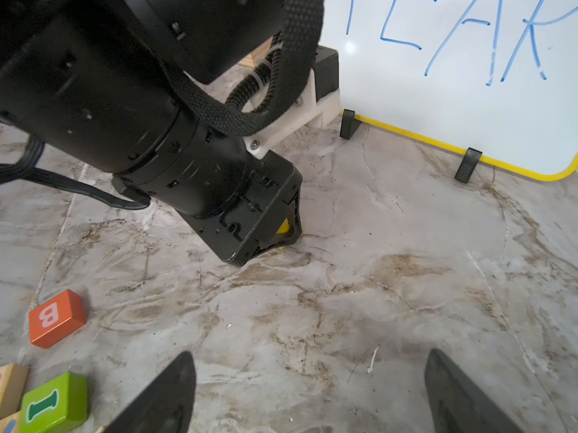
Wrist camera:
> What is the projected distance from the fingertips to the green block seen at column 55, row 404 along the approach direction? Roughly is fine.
Approximately 5 centimetres.
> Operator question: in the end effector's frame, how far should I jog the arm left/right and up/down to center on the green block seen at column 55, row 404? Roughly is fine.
Left by 16 centimetres; down by 10 centimetres.
